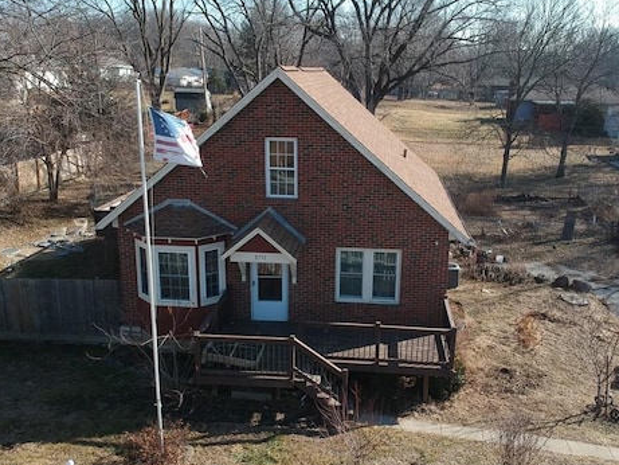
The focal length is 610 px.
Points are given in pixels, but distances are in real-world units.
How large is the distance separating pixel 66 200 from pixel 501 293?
2236 centimetres

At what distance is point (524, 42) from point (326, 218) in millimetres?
34807

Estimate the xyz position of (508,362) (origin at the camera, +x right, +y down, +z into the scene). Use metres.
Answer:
(5.24, 3.41, 15.86)

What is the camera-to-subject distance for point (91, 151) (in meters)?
32.3

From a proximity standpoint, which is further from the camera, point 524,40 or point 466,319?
point 524,40

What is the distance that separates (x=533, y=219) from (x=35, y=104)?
82.2ft

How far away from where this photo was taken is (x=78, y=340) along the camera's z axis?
16472 millimetres

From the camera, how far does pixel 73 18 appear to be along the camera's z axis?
2473 centimetres

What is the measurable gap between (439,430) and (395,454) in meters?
1.49

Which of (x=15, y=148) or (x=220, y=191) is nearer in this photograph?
(x=220, y=191)

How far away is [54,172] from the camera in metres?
31.2

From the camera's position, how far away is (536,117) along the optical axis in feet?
224

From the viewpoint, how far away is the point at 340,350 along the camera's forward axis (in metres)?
14.2

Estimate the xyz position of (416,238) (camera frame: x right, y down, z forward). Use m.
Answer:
(2.67, 0.15, 15.09)

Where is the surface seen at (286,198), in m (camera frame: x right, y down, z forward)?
(-0.57, -0.85, 15.29)

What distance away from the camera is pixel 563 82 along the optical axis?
50.8 meters

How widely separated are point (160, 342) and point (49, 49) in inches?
384

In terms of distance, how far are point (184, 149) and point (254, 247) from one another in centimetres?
417

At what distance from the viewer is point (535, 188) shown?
131ft

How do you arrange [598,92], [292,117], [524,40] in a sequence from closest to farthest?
[292,117], [524,40], [598,92]

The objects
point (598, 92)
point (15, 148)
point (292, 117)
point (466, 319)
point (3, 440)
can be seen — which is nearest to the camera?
point (3, 440)

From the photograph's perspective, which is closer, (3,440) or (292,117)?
(3,440)

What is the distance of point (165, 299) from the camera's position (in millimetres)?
15195
